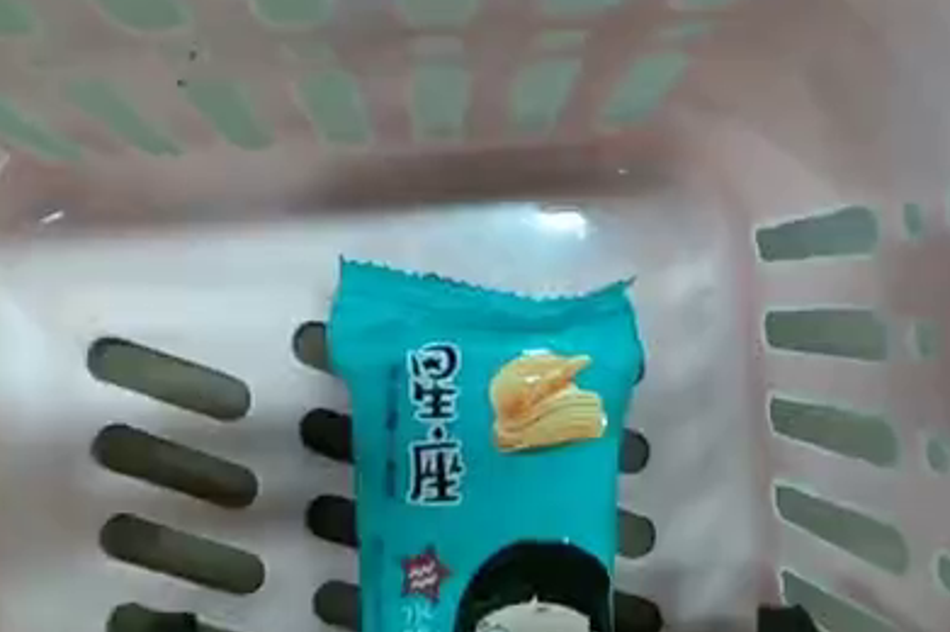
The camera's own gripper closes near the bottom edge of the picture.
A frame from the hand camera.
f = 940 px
How far should the end effector advance along its axis to be level with the slim teal packet @ (484, 577)? About 0.007 meters.
The gripper should point straight at the slim teal packet @ (484, 577). How far must it move in each in-plane direction? Left 0.001 meters and up 0.004 meters.
